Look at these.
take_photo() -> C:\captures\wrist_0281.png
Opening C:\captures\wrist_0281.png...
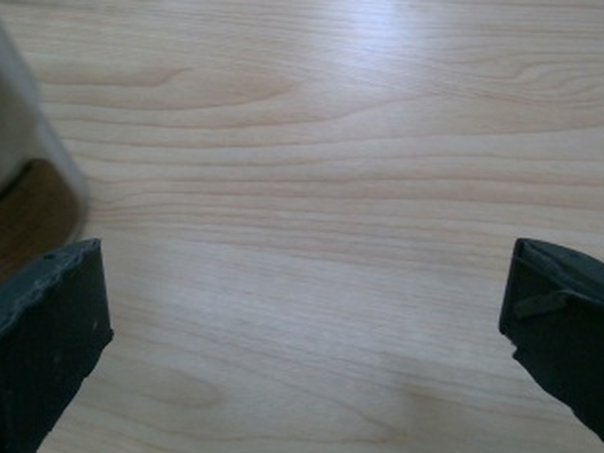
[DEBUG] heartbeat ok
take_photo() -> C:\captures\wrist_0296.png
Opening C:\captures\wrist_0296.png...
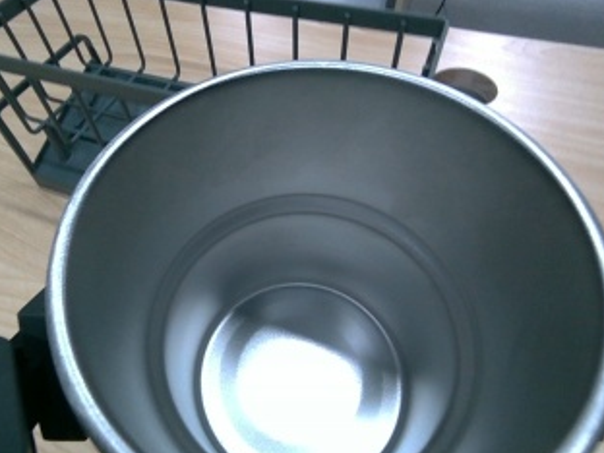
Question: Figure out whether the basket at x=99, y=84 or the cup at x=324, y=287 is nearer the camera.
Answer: The cup.

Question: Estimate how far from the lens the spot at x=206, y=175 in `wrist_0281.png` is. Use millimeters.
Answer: 157 mm.

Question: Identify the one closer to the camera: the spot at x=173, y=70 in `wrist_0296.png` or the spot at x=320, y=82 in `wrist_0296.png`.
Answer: The spot at x=320, y=82 in `wrist_0296.png`.

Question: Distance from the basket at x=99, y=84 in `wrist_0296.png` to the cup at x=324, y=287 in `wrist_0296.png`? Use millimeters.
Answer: 136 mm.

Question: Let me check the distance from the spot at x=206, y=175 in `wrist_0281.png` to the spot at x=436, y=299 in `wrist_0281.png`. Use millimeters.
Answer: 92 mm.

